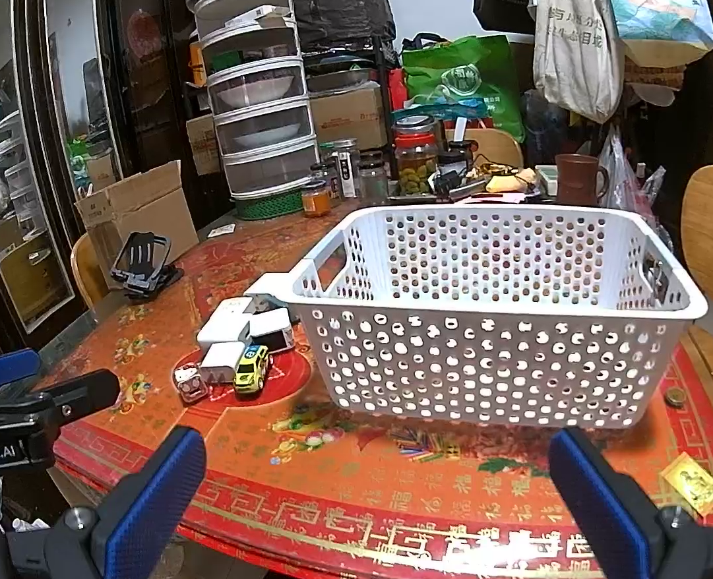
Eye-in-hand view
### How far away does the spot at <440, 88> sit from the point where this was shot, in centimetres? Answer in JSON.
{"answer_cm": 122.3}

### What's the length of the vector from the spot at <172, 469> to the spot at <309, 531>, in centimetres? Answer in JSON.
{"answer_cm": 20.5}

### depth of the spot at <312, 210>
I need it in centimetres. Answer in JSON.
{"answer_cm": 89.2}

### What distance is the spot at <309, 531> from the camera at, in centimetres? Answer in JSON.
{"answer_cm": 25.0}

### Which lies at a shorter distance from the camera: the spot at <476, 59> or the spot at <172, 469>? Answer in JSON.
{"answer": "spot at <172, 469>"}

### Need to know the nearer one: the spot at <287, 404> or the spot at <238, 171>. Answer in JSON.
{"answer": "spot at <287, 404>"}

